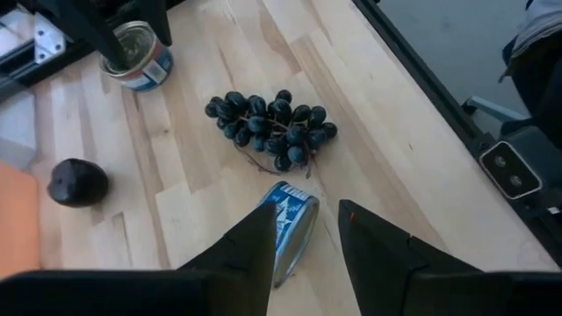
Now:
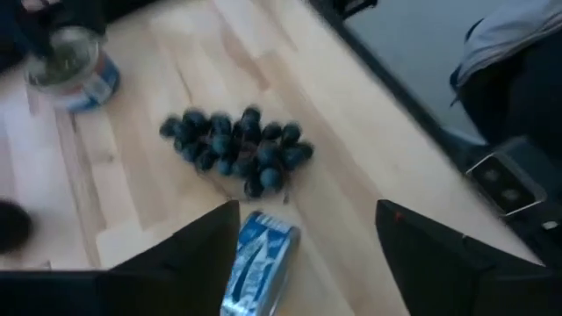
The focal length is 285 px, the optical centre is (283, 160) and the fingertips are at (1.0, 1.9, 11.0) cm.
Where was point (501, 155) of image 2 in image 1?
[511, 143]
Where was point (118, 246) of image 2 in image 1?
[172, 204]
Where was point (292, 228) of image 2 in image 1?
[311, 197]
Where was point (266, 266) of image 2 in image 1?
[285, 225]
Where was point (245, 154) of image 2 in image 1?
[276, 134]
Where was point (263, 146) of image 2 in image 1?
[291, 127]
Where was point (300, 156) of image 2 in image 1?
[323, 137]
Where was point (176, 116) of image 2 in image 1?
[219, 96]
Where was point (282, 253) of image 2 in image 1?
[299, 216]
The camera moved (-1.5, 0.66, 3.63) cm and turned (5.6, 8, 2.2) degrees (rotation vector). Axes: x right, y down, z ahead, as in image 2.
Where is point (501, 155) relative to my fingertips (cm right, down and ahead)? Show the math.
In image 1: (511, 143)
Lens distortion: small
Without the rotation = (511, 143) rotated by (-5.6, -8, -2.2) degrees = (451, 164)
Disparity in x = 451 - 501 = -50 px
Pixels from centre = 451 - 283 = 168 px
Depth = (focal length * move right - pixels from centre * move ahead) / disparity = (285 * (-1.5) - 168 * 3.63) / (-50) = (-427.5 - 609.84) / (-50) = -1037.34 / (-50) = 20.7 cm
Right of the camera ~ 16.1 cm
Down from the camera ~ -0.3 cm
From the fingertips = (right, down, depth) - fingertips = (16.1, -0.3, 20.7) - (1.0, 1.9, 11.0) = (15.1, -2.2, 9.7) cm
Between the fingers? no
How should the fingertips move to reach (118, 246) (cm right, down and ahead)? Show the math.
In image 1: (172, 204)
Lens distortion: small
Without the rotation = (172, 204) rotated by (-5.6, -8, -2.2) degrees = (123, 243)
Disparity in x = 123 - 118 = 5 px, too small to triangulate
Depth by eye ~ 26.0 cm
Right of the camera ~ -15.2 cm
Down from the camera ~ 7.9 cm
From the fingertips = (right, down, depth) - fingertips = (-15.2, 7.9, 26.0) - (1.0, 1.9, 11.0) = (-16.2, 6.0, 15.0) cm
Between the fingers? no
